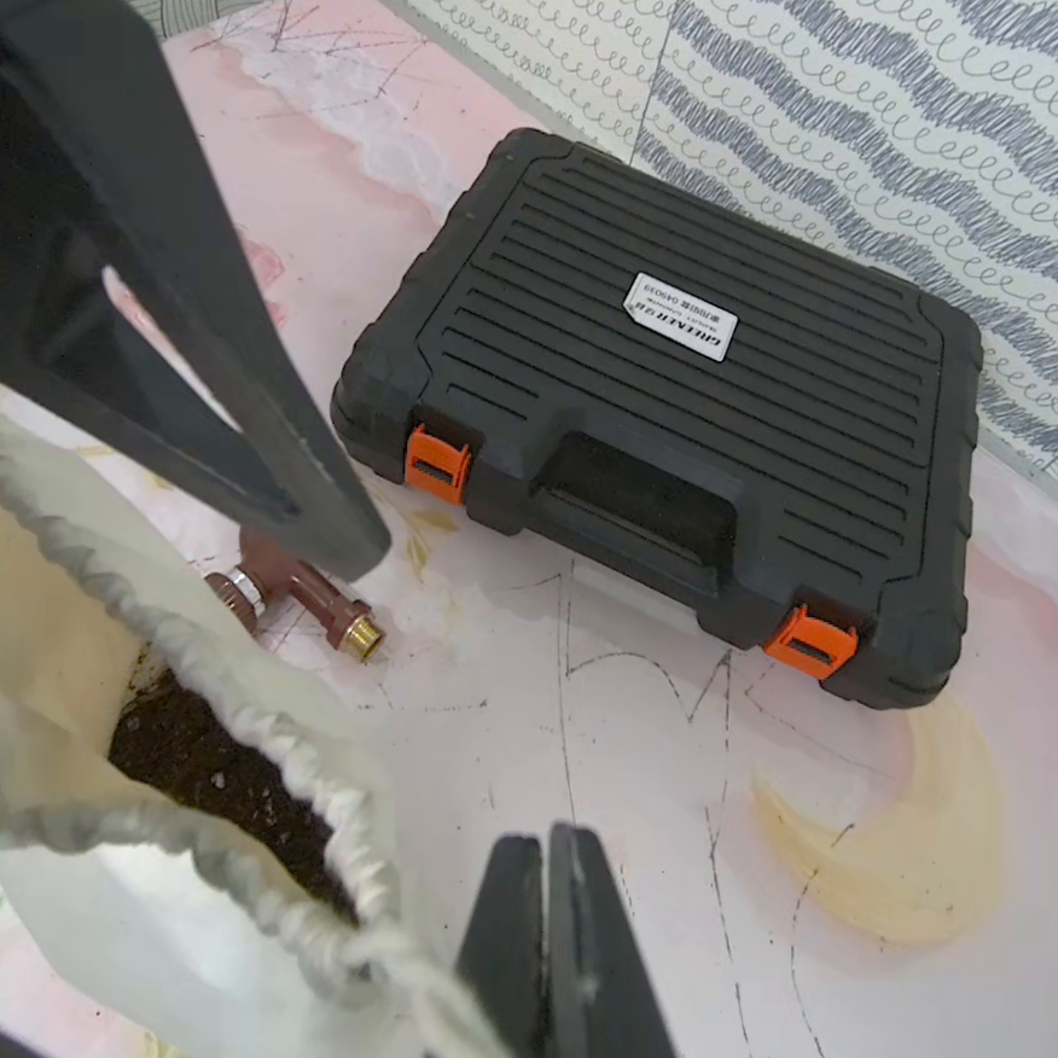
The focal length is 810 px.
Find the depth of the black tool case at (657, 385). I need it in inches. 19.0in.
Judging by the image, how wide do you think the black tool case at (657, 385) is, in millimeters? 355mm.
